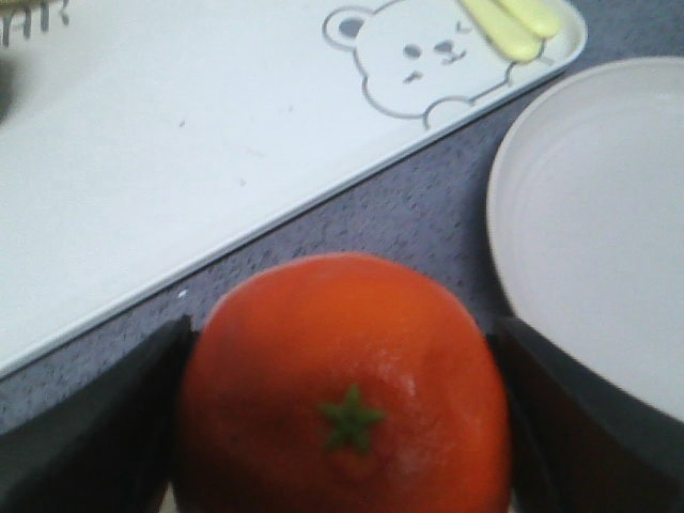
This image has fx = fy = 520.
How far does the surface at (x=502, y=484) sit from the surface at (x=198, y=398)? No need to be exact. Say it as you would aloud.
fifty-four millimetres
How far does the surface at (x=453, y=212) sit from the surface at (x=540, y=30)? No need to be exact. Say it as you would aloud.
one hundred twenty-nine millimetres
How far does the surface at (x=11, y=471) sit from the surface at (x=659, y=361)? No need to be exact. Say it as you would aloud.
two hundred eighteen millimetres
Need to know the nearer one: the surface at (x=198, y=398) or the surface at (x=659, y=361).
the surface at (x=198, y=398)
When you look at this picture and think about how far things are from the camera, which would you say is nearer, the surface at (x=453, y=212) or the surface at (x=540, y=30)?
the surface at (x=453, y=212)
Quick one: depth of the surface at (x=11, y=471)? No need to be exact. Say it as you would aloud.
sixty-one millimetres
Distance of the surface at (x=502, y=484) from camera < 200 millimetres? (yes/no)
yes
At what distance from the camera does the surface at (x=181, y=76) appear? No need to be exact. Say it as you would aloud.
two hundred eighty-one millimetres
